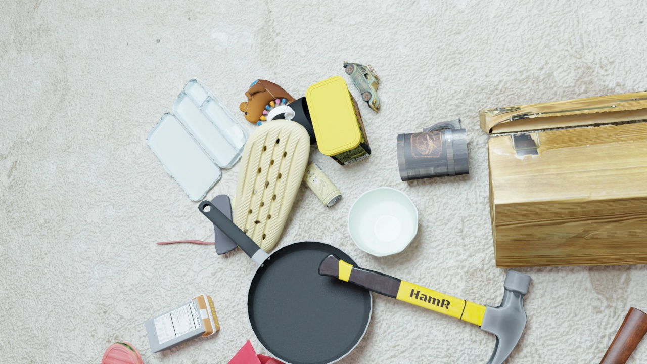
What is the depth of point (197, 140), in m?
0.936
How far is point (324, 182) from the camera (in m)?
0.820
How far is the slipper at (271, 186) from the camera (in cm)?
83.9
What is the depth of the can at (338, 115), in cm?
81.5
